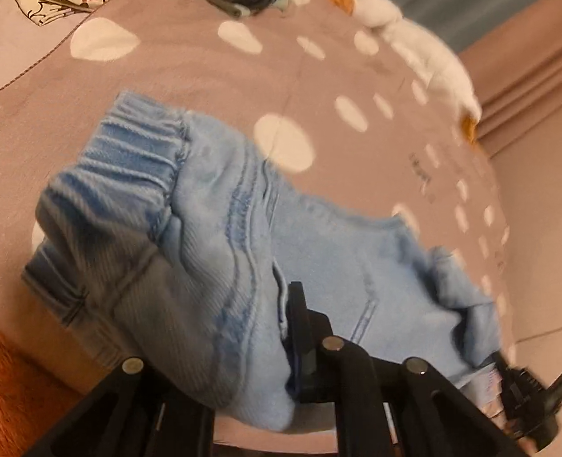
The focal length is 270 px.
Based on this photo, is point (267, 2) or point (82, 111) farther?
point (267, 2)

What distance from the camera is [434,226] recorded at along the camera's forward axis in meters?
0.410

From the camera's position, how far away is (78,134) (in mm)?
130

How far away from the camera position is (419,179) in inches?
17.92

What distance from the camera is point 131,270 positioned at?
8.0 centimetres

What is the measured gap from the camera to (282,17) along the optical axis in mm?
421

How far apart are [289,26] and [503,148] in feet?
5.695

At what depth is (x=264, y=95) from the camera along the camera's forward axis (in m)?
0.264

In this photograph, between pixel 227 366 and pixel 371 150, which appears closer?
pixel 227 366

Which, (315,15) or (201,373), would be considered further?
(315,15)

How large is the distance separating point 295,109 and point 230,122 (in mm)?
102

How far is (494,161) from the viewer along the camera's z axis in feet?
4.597

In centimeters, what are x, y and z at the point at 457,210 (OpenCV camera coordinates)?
(42.5, -4.0, 55.8)

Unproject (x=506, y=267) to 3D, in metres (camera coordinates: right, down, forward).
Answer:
(0.902, 0.163, 0.805)

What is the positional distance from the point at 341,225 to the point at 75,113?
0.220 m

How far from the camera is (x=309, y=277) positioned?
0.602ft

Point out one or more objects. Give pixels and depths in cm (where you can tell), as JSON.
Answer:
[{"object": "polka-dot blanket", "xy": [196, 78], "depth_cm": 21.2}, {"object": "light blue pants", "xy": [230, 251]}, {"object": "gathered elastic cuff", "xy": [120, 162], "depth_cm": 9.5}]

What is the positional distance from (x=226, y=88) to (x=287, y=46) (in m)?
0.217
